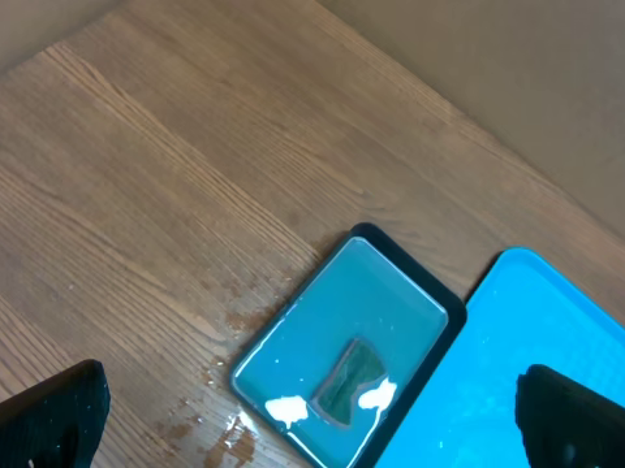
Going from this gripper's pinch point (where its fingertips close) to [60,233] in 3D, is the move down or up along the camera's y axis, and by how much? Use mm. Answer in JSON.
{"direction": "up", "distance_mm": 35}

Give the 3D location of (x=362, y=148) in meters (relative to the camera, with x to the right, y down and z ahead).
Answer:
(0.076, -0.130, 0.644)

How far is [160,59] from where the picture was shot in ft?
2.037

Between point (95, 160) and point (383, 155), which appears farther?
point (383, 155)

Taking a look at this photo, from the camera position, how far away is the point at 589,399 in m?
0.074

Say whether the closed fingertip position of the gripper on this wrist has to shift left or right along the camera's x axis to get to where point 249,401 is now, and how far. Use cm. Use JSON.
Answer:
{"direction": "left", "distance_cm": 7.0}

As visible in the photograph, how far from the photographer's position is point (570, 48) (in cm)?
56.2

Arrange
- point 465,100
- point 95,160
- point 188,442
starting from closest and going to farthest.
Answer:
point 188,442
point 95,160
point 465,100

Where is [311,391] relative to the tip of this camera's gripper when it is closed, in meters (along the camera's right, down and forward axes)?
(0.000, 0.150, 0.395)

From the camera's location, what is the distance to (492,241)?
2.087ft

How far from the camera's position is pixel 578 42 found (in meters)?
0.552

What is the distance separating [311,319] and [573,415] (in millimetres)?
454

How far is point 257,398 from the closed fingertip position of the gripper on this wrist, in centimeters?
41.3

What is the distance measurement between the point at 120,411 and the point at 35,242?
0.714 ft

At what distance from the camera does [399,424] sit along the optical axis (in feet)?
1.604

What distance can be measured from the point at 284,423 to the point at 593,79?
1.972 ft

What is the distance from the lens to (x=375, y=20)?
71.5 centimetres

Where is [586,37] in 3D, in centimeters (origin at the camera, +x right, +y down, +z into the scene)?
(35.6, -25.6, 54.3)

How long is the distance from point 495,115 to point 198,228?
512 mm

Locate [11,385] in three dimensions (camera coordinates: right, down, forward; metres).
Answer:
(-0.309, 0.156, 0.430)

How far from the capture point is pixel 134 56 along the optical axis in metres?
0.613

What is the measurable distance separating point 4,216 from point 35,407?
0.525 metres

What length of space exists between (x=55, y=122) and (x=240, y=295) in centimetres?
33.2

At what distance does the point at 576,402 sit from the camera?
0.076 m

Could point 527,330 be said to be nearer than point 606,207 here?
Yes

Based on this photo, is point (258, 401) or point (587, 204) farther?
point (587, 204)

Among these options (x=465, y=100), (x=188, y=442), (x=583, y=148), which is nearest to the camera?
(x=188, y=442)
